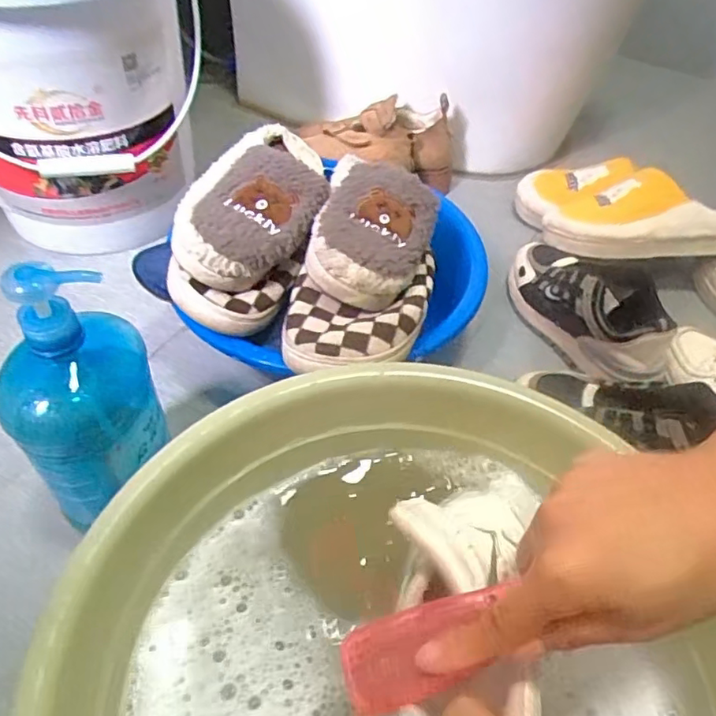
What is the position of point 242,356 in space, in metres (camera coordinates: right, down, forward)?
(-0.107, -0.002, 0.538)

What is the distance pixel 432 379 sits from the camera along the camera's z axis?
446 millimetres

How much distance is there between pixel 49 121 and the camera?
610 mm

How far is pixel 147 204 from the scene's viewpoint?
2.386 ft

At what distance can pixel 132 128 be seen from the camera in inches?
26.12

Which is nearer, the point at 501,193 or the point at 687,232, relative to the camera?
the point at 687,232

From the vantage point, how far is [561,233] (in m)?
0.717

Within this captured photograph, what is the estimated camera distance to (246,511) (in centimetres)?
44.1

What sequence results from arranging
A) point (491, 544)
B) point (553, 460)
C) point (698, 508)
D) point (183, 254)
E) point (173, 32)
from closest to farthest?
point (698, 508), point (491, 544), point (553, 460), point (183, 254), point (173, 32)

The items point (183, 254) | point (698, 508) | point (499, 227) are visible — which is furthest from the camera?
point (499, 227)

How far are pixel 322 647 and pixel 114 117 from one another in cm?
57.3

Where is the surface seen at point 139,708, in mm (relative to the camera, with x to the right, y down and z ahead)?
(-130, 210, 348)

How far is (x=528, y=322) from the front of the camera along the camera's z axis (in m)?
0.703

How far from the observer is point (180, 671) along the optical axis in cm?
36.6

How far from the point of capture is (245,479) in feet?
1.424

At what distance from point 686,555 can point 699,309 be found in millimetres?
583

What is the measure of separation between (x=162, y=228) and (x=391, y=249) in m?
0.382

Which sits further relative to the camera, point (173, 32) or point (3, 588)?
point (173, 32)

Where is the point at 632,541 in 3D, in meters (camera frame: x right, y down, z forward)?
(0.115, 0.077, 0.245)

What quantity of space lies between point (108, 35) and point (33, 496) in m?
0.450

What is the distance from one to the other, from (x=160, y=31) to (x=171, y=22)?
2.2 centimetres

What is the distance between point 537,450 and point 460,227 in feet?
0.954

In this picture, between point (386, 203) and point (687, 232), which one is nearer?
point (386, 203)
